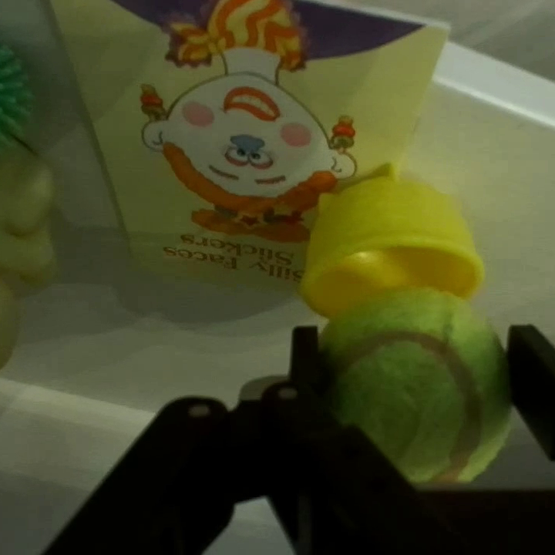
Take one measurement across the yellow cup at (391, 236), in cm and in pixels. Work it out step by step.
Real span ≈ 5.0 cm
Edge pixels: (308, 249), (467, 226)
Span in pixels = √((467 - 308)² + (249 - 226)²) = 161 px
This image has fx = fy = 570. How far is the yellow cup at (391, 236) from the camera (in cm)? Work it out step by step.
Distance = focal length × real span / span in pixels = 570 × 5.0 / 161 = 17.7 cm
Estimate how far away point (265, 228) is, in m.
0.224
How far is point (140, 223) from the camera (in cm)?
23.3
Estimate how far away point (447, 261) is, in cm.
17.3
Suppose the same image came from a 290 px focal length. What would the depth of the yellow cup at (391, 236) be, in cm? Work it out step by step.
Distance = focal length × real span / span in pixels = 290 × 5.0 / 161 = 9.0 cm
